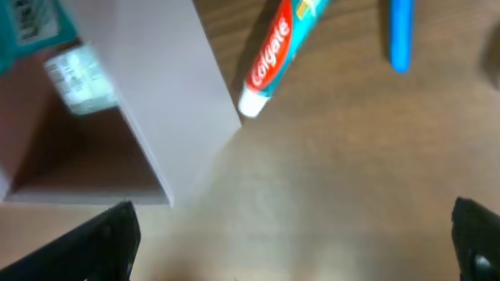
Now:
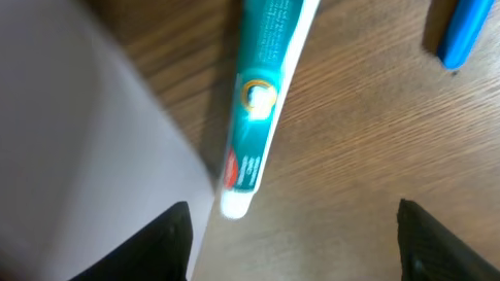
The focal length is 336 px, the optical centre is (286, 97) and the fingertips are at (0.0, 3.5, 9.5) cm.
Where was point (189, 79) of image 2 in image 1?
[234, 17]
